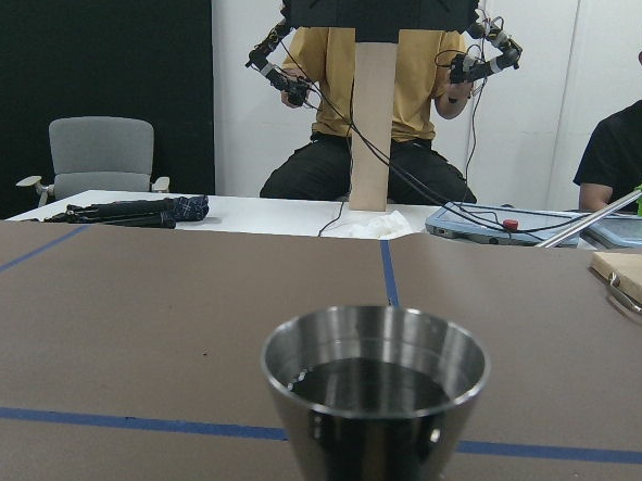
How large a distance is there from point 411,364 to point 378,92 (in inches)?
41.75

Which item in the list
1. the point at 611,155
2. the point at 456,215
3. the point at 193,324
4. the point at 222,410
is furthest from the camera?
the point at 611,155

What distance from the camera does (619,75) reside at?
2.327 metres

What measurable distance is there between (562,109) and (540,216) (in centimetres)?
154.1

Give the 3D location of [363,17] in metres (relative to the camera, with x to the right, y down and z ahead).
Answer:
(0.095, -0.500, 1.137)

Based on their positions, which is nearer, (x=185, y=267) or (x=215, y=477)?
(x=215, y=477)

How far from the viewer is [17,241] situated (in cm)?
61.3

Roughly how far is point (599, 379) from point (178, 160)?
220.6 centimetres

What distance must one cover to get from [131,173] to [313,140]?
1.003 m

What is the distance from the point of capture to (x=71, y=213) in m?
0.938

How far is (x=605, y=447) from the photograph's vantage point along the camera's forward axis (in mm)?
283

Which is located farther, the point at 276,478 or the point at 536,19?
the point at 536,19

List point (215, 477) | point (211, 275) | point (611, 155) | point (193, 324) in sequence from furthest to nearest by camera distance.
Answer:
point (611, 155) → point (211, 275) → point (193, 324) → point (215, 477)

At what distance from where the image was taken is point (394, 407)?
7.67 inches

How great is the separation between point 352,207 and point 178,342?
0.909 m

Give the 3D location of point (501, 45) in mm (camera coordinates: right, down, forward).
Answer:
(401, -435, 1125)

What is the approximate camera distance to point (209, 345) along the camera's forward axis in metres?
0.383

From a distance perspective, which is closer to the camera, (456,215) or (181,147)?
(456,215)

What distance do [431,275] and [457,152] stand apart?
2.057m

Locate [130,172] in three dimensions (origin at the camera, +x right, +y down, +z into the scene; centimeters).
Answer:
(-85.3, -30.7, 228.0)

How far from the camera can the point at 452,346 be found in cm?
20.6

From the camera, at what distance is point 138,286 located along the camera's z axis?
1.609 ft

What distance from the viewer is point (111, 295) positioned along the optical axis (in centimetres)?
46.6
